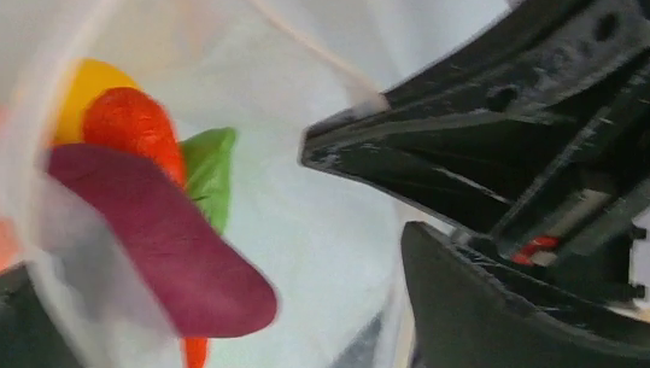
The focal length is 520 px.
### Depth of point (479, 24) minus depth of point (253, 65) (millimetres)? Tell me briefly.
196 mm farther.

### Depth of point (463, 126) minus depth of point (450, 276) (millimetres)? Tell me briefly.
61 mm farther.

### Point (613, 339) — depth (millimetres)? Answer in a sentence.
The camera is 76 mm from point (613, 339).

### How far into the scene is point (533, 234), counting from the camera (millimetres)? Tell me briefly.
Looks like 189 mm.

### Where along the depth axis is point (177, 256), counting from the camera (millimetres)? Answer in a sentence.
Point (177, 256) sits about 179 mm away.

